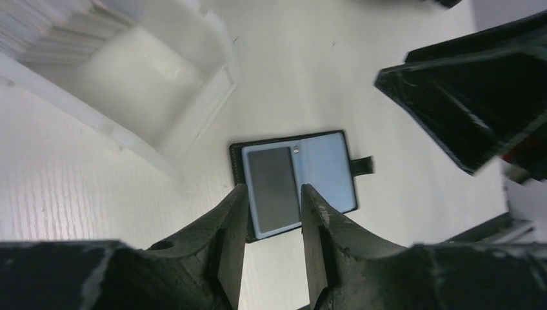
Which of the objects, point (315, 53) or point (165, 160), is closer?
point (165, 160)

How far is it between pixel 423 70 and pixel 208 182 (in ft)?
0.67

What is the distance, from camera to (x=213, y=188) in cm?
27.3

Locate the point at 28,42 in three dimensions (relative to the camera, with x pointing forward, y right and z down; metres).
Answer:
(0.157, -0.142, -0.064)

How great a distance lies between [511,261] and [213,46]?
242 mm

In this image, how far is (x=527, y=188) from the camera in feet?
1.79

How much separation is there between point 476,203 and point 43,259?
574 millimetres

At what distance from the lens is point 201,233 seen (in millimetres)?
83

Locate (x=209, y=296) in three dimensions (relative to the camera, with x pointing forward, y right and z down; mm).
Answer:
(67, -16, 34)

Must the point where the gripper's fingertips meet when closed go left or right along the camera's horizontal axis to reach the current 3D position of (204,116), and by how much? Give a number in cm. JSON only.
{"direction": "left", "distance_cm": 6.2}

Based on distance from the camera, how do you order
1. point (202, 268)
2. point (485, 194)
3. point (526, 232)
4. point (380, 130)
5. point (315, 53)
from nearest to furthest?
point (202, 268)
point (315, 53)
point (380, 130)
point (485, 194)
point (526, 232)

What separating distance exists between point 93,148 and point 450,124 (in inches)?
10.29

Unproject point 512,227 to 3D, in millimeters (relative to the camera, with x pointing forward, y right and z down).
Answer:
(522, 444, 135)

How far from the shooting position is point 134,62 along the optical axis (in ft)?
0.82

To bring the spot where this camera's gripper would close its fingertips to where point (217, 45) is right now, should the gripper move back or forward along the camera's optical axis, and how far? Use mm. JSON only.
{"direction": "forward", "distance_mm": 80}

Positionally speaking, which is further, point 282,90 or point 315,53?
point 315,53

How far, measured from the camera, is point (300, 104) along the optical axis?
32.6 cm

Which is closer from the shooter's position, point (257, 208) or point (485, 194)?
point (257, 208)

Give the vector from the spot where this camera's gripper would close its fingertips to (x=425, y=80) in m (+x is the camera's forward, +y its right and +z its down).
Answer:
(0.004, 0.084, -0.060)

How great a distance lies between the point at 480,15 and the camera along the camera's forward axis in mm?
522

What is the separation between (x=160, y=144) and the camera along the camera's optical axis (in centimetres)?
25.4

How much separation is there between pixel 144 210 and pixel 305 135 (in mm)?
184

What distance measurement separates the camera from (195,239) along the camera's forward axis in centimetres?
7.7

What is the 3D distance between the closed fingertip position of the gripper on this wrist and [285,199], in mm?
155

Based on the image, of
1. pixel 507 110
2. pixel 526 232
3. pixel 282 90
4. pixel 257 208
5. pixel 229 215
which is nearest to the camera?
pixel 229 215

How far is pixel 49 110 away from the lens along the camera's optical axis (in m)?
0.22

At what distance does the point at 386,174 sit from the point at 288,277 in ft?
0.62
